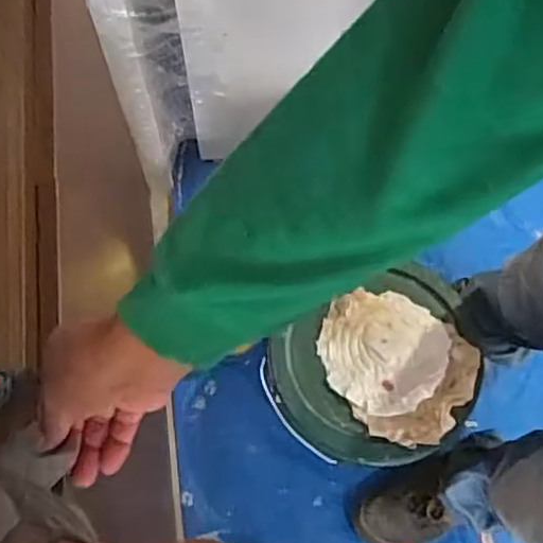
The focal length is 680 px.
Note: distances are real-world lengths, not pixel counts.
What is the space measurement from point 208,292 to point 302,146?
0.308 ft

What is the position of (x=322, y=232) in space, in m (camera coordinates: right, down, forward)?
(0.024, -0.019, 0.327)

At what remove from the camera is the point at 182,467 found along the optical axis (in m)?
1.235

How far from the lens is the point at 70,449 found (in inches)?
18.92

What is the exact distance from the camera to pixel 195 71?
1.130m

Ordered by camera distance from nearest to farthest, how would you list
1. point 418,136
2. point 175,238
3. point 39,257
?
point 418,136 → point 175,238 → point 39,257

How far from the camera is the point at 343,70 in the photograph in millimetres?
297

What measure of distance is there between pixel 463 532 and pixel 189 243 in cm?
105.1

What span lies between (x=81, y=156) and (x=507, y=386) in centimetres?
89.3

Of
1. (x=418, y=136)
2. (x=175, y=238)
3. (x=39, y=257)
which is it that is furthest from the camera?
(x=39, y=257)

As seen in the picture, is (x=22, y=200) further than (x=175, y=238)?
Yes

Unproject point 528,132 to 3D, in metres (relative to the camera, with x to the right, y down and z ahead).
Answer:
(0.103, -0.057, 0.282)

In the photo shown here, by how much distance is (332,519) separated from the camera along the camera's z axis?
1.222 metres

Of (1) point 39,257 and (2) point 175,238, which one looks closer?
(2) point 175,238

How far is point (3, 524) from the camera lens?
45.2cm

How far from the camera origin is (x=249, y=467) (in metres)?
1.249

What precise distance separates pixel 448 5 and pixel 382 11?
0.093 feet

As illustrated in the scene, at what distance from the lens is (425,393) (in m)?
0.969

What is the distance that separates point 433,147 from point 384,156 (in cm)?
2.0

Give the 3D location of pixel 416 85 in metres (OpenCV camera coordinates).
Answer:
(0.058, -0.076, 0.278)

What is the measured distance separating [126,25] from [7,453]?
2.182 feet

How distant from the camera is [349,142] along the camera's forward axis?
0.303 meters
